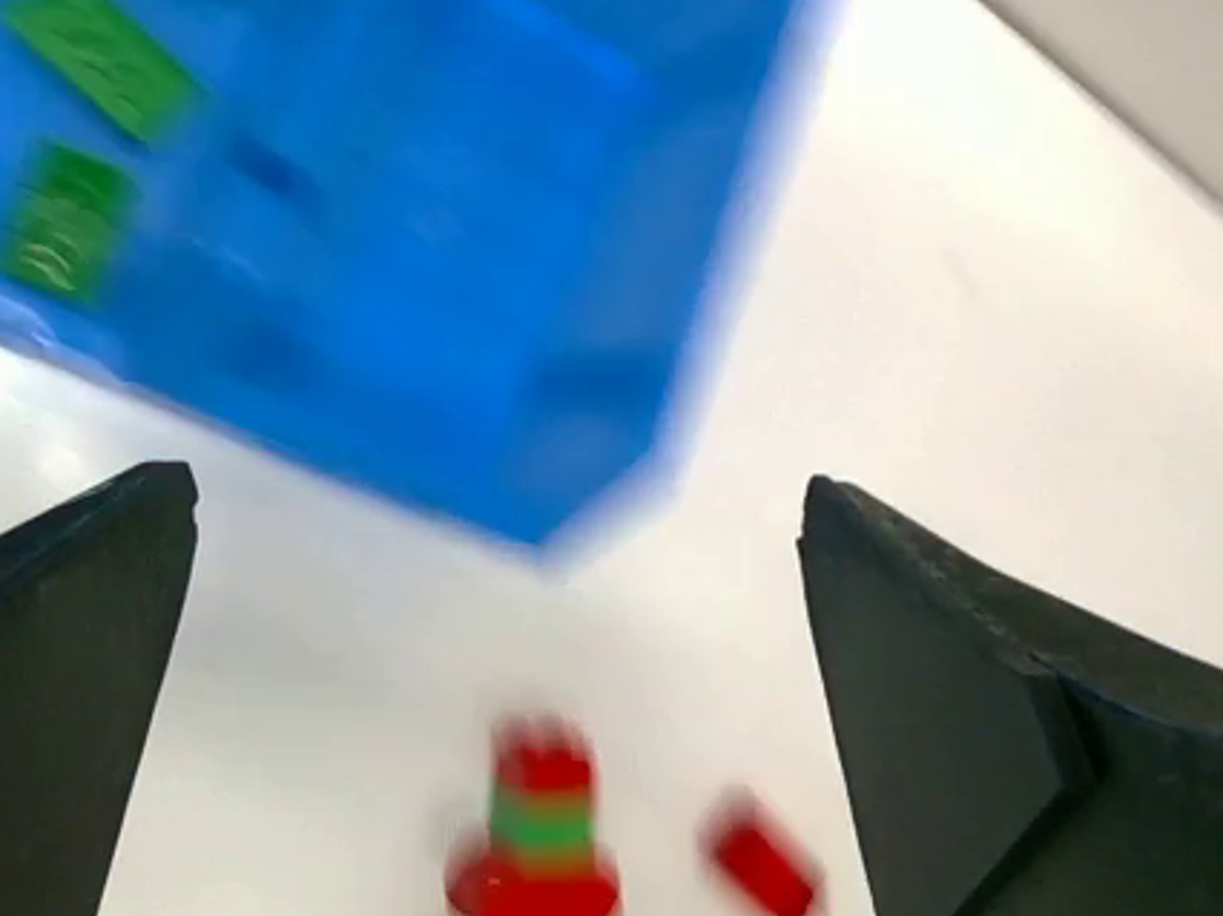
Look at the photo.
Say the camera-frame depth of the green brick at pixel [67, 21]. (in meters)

0.394

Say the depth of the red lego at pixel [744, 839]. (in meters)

0.488

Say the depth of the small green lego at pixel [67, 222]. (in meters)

0.390

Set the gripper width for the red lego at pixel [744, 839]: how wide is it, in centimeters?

3.1

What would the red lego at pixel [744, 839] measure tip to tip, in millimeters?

61

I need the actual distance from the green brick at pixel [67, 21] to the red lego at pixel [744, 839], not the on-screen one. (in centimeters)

42.5

